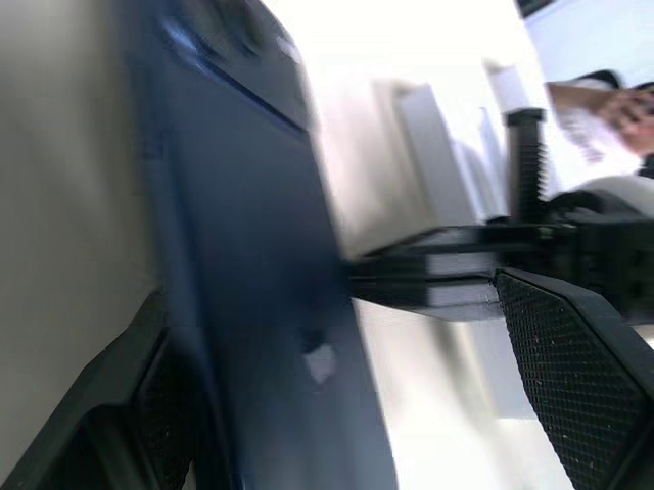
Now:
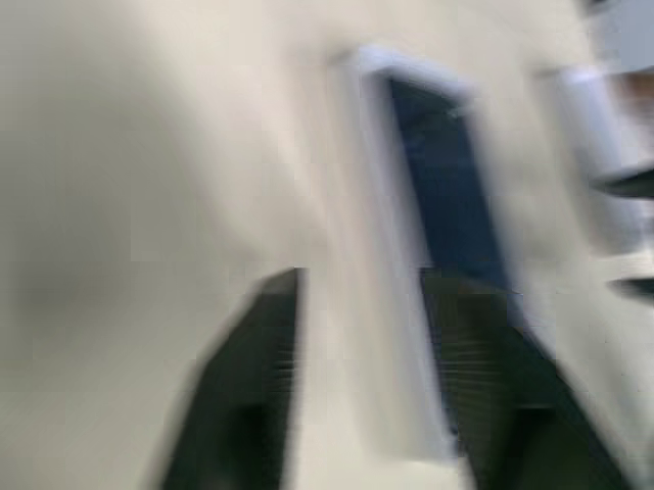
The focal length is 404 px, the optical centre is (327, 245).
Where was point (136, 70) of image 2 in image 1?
out of view
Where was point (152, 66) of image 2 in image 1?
out of view
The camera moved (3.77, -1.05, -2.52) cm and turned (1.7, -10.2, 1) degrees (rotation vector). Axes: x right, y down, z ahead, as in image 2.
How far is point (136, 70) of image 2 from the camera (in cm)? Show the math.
In image 1: out of view, so can't triangulate
Depth: about 13.2 cm
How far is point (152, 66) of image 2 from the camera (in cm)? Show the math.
In image 1: out of view, so can't triangulate
Depth: about 13.6 cm
